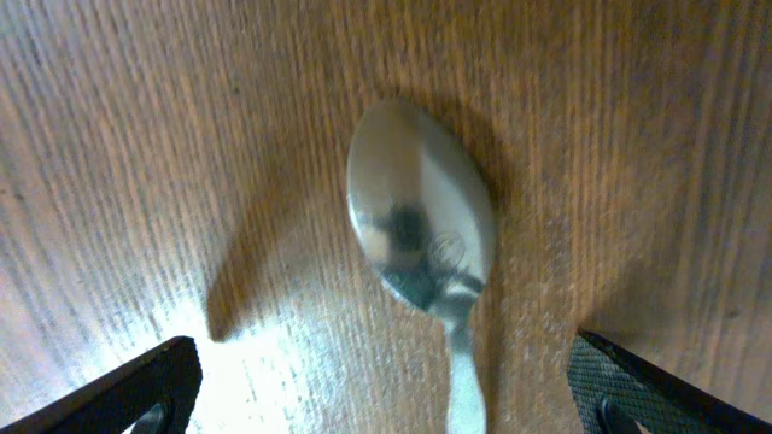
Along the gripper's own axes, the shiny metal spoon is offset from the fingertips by 0.3 inches to the right, 1.6 inches up and 0.0 inches forward.
